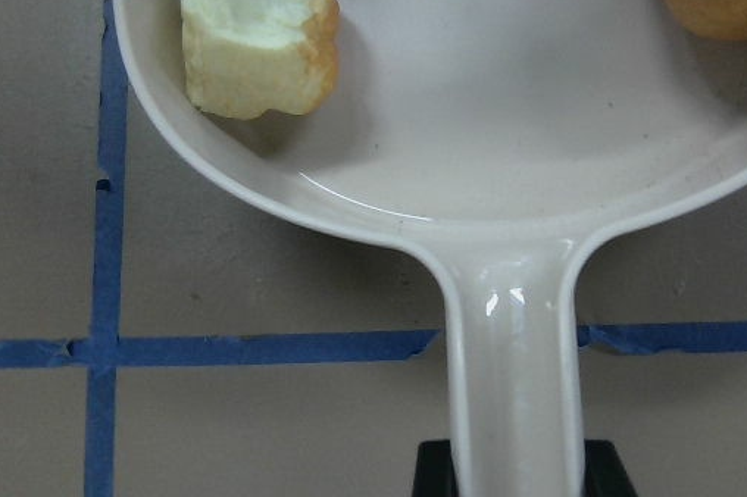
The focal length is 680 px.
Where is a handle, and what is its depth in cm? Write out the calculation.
Position in the image: (515, 410)
Endpoints: (451, 421), (579, 415)
Size in pixels = √((579 - 451)² + (421 - 415)²) = 128 px
Physical size ≈ 2.8 cm
Distance = focal length · physical size / size in pixels = 680 · 2.8 / 128 = 14.9 cm
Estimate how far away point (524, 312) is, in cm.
16.0
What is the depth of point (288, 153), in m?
0.230
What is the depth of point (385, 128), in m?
0.232
